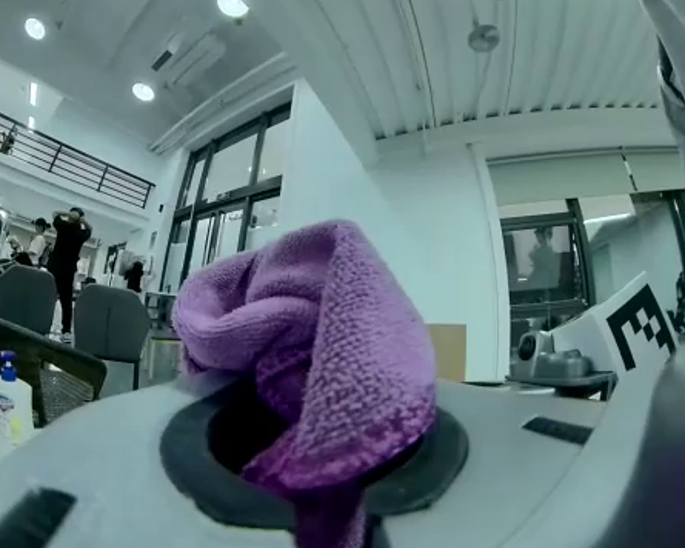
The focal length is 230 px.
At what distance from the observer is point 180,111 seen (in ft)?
12.261

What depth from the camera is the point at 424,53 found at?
1289 millimetres

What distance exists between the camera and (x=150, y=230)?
13.642 feet

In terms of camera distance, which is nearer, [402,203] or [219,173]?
[402,203]

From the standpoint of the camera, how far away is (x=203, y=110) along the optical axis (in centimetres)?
355.8

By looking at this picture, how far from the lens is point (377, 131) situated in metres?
2.288

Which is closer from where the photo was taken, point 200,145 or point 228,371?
point 228,371

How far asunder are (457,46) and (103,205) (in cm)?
660.8

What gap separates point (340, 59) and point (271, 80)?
2.969 metres

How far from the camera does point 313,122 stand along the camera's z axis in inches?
114.94

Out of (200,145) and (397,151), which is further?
(200,145)

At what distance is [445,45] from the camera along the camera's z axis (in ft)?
3.969

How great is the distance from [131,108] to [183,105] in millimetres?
1304

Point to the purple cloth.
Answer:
(330, 347)

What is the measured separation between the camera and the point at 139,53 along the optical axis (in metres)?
2.009

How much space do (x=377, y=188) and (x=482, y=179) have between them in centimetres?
106.1

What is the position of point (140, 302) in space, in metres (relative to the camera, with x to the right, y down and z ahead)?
(-1.077, 0.190, 0.988)

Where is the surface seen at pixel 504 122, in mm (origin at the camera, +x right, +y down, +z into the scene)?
(1680, -1435, 1848)
